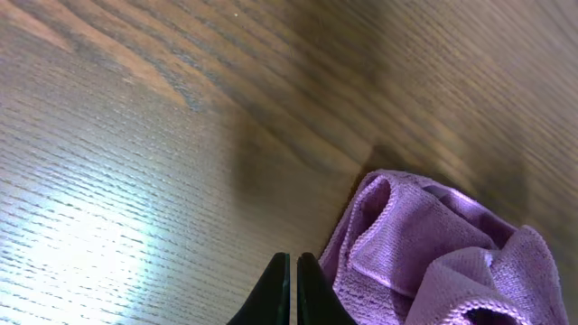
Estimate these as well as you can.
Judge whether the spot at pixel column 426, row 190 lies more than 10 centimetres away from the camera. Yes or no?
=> yes
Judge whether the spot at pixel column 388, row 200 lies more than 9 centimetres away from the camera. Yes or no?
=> yes
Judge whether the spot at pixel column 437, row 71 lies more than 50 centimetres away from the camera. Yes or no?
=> no
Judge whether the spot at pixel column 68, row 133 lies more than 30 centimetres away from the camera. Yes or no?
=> no
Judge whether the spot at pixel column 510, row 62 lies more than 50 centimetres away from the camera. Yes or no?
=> no
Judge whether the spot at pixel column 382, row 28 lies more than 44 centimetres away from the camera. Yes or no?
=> no
